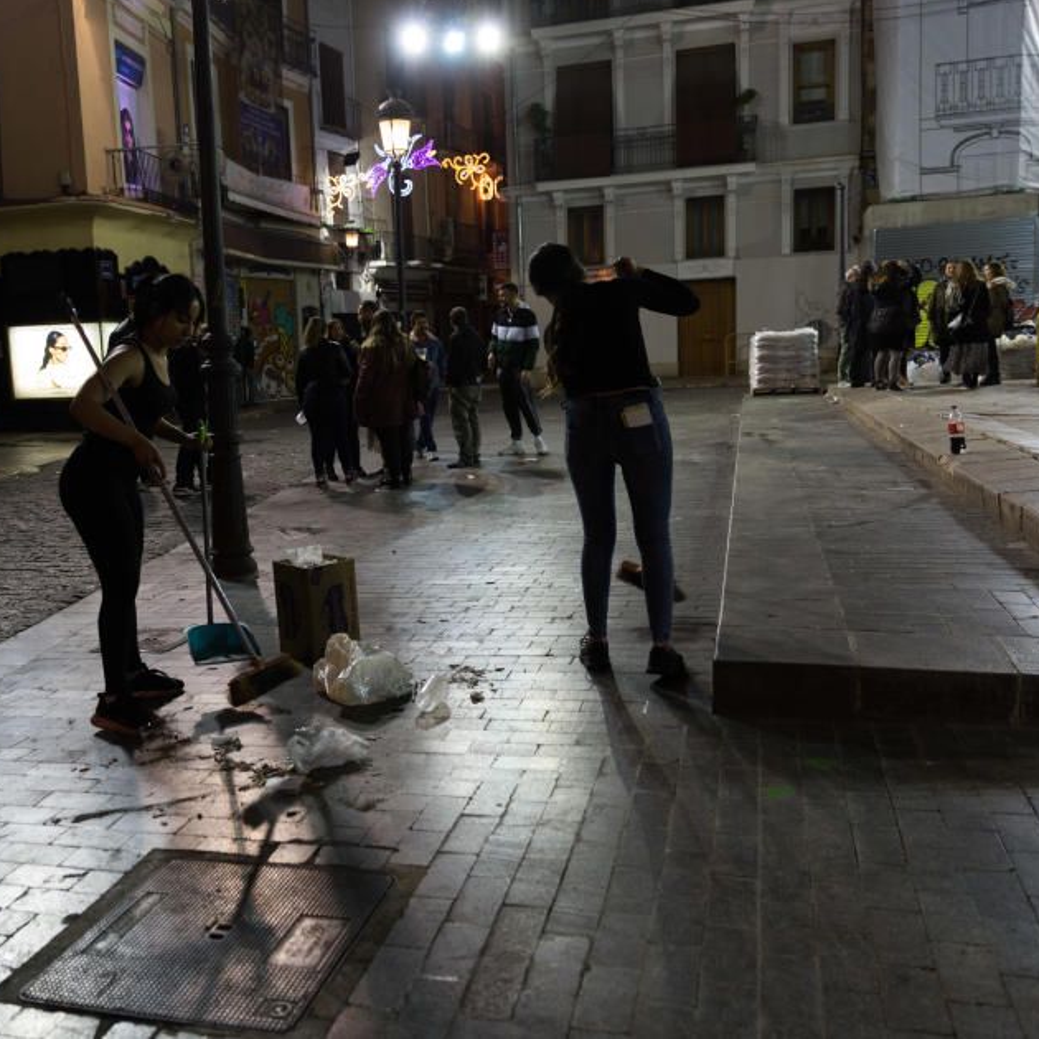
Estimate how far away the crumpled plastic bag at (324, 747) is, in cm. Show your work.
Endpoints: (289, 756), (369, 742)
Actual span ≈ 28.2 cm
Span in pixels = √((369 - 289)² + (756 - 742)²) = 81 px
Focal length ≈ 1150 px
Distance from the camera = focal length · actual span / span in pixels = 1150 · 28.2 / 81 = 400.4 cm
